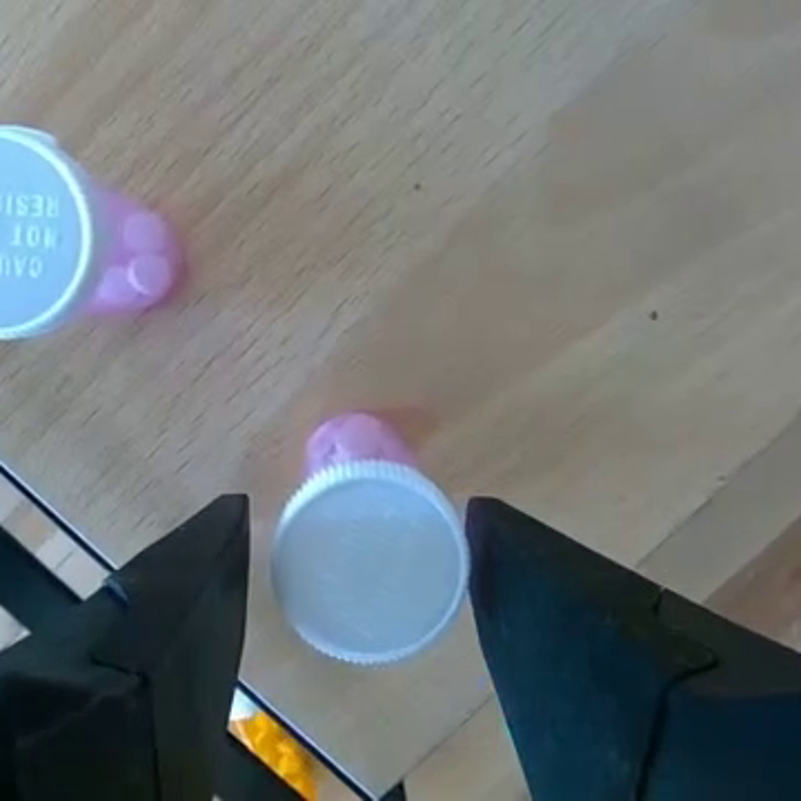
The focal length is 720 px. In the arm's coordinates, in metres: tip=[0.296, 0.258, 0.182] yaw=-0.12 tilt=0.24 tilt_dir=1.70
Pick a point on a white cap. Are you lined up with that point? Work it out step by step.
White cap: pixel (372, 546)
Where the gripper would land: (371, 532)
Gap right in the image: about 0.000 m
Gap up in the image: about 0.003 m
Image right, in the arm's axes = (cos(yaw), sin(yaw)) = (cos(-0.12), sin(-0.12)) = (0.993, -0.120)
Image up, in the arm's axes = (-sin(yaw), cos(yaw)) = (0.120, 0.993)
Move = gap right * image right + gap up * image up = 0.000 * (0.993, -0.120) + 0.003 * (0.120, 0.993) = (0.000, 0.003) m
Target = tip + move = (0.296, 0.258) + (0.000, 0.003) = (0.296, 0.261) m
Length of the move = sqrt(0.000^2 + 0.003^2) = 0.003 m
Lined up (within 0.02 m)? 0.003 < 0.02, so yes
